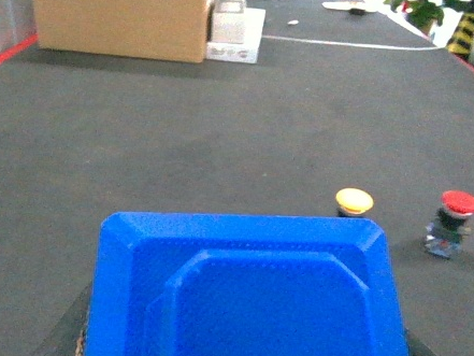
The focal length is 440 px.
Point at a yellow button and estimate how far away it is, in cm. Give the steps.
Position in the image: (356, 201)
Opposite edges: (335, 202), (373, 202)
Apparent size = 373 - 335 = 38 px
Actual size ≈ 4.1 cm
Depth = focal length * actual size / apparent size = 440 * 4.1 / 38 = 47.5 cm
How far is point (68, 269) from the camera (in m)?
0.496
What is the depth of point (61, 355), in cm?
6.5
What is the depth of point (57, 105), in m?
0.889
